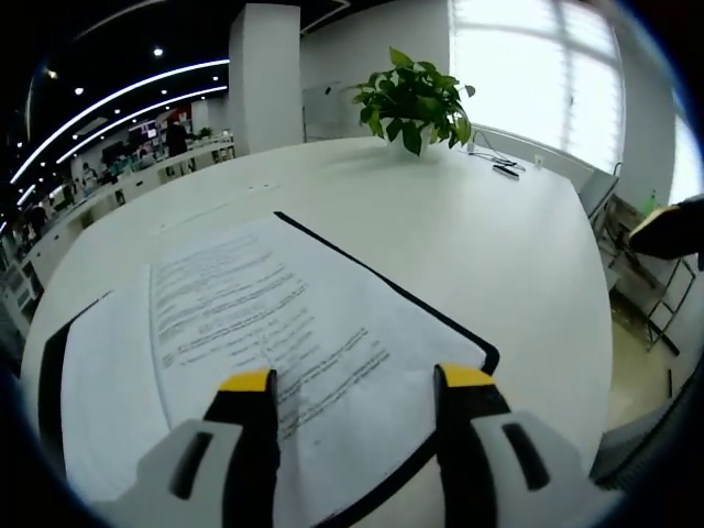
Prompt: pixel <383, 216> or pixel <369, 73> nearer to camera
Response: pixel <383, 216>

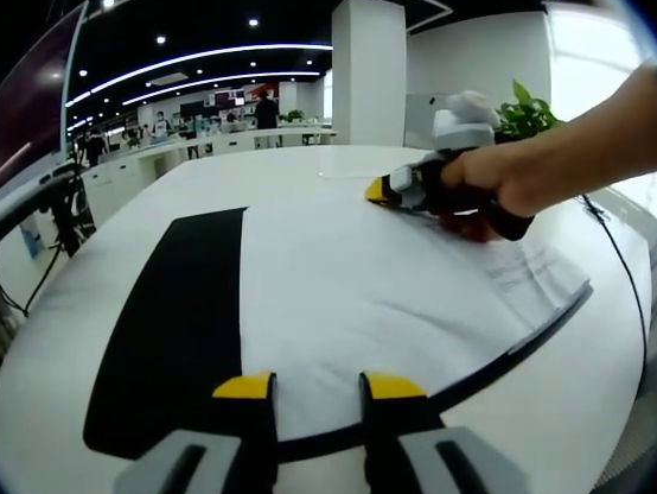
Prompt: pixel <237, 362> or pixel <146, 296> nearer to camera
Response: pixel <237, 362>

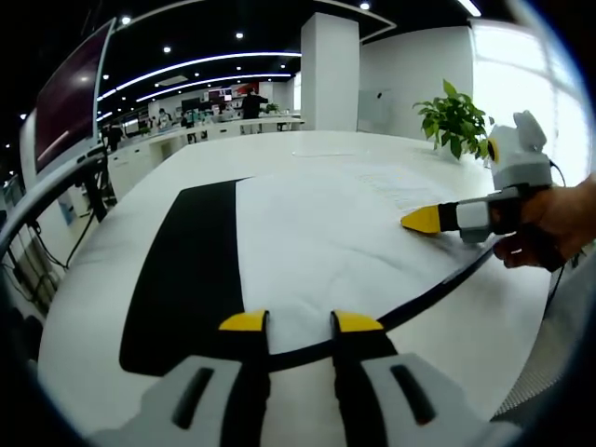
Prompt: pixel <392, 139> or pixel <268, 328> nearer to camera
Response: pixel <268, 328>

